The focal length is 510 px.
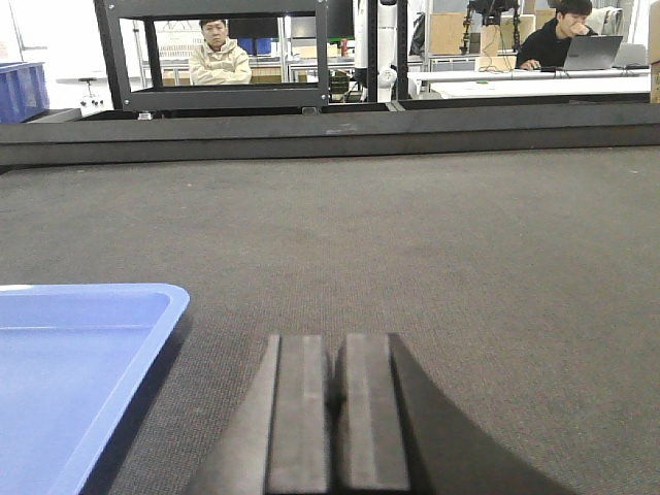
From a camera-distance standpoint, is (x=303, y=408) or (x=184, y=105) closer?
(x=303, y=408)

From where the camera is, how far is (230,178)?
852 mm

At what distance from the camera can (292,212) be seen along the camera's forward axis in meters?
0.685

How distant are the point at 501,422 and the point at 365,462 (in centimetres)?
26.6

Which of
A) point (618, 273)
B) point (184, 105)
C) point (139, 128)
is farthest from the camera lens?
point (184, 105)

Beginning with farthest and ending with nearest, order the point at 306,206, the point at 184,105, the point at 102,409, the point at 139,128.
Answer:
the point at 184,105 > the point at 139,128 > the point at 306,206 > the point at 102,409

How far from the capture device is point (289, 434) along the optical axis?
84 millimetres

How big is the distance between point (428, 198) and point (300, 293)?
0.314 m

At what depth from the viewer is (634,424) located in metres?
0.304

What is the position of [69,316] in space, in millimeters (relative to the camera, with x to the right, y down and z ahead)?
(-212, 70, 420)

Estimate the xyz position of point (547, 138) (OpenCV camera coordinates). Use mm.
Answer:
(400, -169, 938)

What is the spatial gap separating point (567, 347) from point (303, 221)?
360 millimetres

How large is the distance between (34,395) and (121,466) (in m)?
0.098

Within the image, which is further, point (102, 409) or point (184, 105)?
point (184, 105)

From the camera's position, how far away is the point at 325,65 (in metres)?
1.498

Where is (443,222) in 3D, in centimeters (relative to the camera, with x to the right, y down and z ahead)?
(14.3, -1.1, 63.2)

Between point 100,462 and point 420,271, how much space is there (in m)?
0.320

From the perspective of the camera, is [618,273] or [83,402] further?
[618,273]

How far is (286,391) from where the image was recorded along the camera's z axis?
9.3 cm

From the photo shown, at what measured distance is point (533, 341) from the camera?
0.387 m

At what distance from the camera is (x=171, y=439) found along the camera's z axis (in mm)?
311

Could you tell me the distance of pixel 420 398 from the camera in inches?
3.54

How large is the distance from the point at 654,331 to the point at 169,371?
1.201 ft
